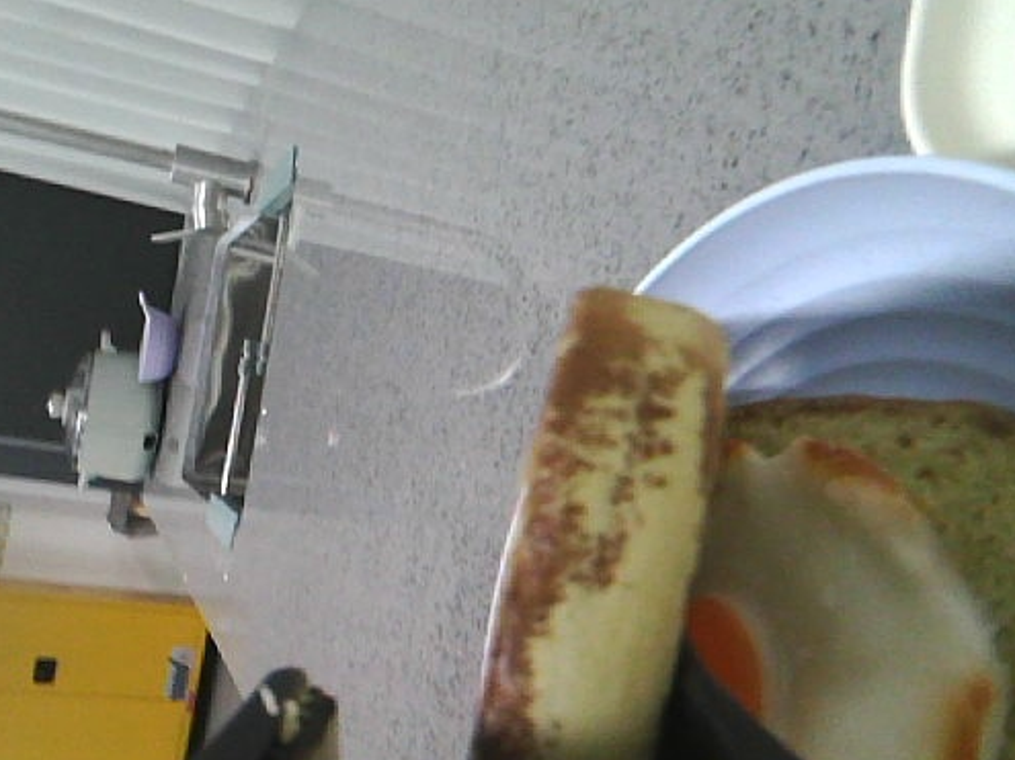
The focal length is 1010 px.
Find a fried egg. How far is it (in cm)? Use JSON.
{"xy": [837, 631], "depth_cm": 16.0}
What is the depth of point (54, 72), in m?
1.272
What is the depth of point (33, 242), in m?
1.867
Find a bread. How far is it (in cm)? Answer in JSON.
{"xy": [601, 609], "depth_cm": 9.4}
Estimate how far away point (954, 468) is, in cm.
15.4
